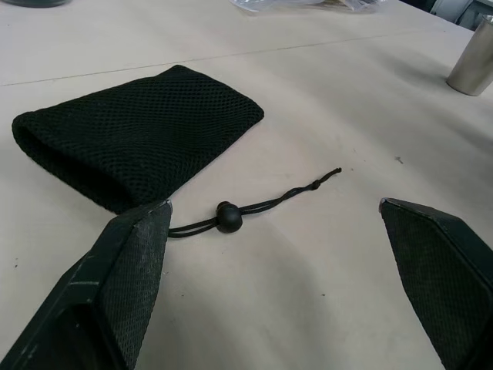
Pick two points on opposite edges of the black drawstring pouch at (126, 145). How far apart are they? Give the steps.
True size ≈ 15.7 cm
Opposite edges: (48, 170), (257, 105)
Size in pixels = sqrt((257 - 48)^2 + (170 - 105)^2) = 219 px
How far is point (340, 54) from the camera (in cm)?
40.2
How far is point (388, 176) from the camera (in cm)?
23.3
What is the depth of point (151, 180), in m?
0.16
